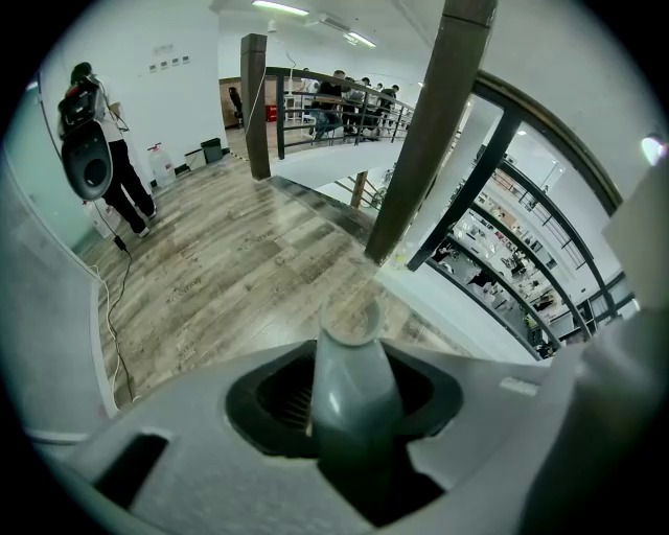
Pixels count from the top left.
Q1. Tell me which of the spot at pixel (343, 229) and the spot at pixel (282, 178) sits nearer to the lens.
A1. Of the spot at pixel (282, 178) and the spot at pixel (343, 229), the one nearer the lens is the spot at pixel (343, 229).

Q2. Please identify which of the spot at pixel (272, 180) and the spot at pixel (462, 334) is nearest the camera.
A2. Measured from the camera, the closer of the spot at pixel (272, 180) and the spot at pixel (462, 334) is the spot at pixel (462, 334).

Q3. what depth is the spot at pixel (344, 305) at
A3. The spot at pixel (344, 305) appears at a camera distance of 82.3 cm.

